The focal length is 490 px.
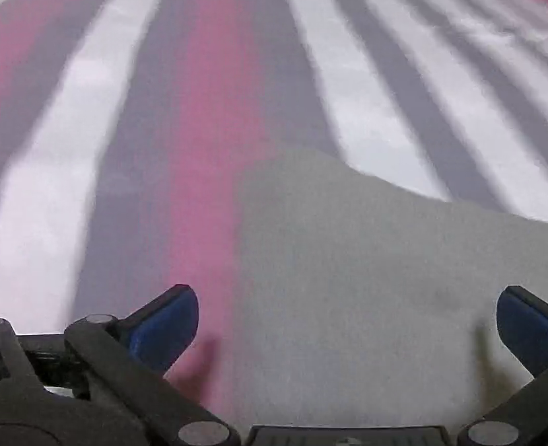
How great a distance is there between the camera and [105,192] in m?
0.244

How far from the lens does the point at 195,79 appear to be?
1.118 ft

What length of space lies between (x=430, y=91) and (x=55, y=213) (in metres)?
0.290

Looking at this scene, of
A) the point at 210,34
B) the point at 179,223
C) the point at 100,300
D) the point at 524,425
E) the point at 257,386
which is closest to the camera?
the point at 524,425

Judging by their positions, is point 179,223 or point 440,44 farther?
point 440,44

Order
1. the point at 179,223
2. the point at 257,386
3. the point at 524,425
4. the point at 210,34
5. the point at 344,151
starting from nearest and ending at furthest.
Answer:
the point at 524,425, the point at 257,386, the point at 179,223, the point at 344,151, the point at 210,34

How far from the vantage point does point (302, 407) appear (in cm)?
15.3

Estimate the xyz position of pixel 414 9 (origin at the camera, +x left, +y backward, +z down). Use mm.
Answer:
(-162, -525, -253)

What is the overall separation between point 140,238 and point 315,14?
34.4 centimetres

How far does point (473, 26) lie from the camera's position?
1.676ft

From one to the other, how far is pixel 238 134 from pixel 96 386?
0.746 ft

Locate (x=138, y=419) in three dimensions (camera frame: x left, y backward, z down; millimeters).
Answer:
(22, -72, 31)

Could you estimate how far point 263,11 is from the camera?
457 mm

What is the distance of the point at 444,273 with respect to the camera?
0.199 m

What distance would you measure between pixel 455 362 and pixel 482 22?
0.504 metres

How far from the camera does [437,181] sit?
28.0 cm

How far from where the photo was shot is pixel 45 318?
0.602 feet

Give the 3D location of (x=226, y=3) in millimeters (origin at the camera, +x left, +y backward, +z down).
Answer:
(55, -468, -222)

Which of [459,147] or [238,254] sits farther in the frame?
[459,147]

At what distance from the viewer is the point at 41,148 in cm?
26.8

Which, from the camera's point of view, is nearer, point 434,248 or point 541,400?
point 541,400

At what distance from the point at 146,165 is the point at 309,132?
0.342 feet

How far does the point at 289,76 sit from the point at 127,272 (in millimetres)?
213
